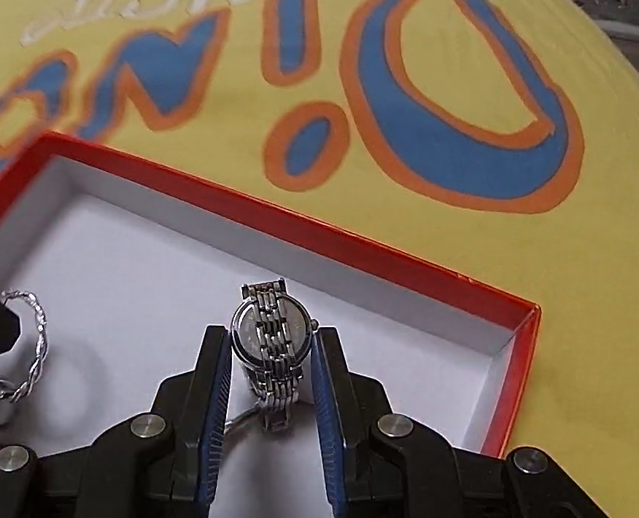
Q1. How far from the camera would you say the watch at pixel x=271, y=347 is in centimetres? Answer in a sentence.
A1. I'd say 11.5 centimeters.

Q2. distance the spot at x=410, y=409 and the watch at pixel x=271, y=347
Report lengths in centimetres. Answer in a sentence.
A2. The distance is about 5.4 centimeters.

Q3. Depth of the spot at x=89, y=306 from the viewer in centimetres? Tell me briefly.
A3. 16.2 centimeters, roughly.

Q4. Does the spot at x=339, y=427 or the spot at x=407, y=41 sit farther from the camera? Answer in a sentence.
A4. The spot at x=407, y=41 is farther.

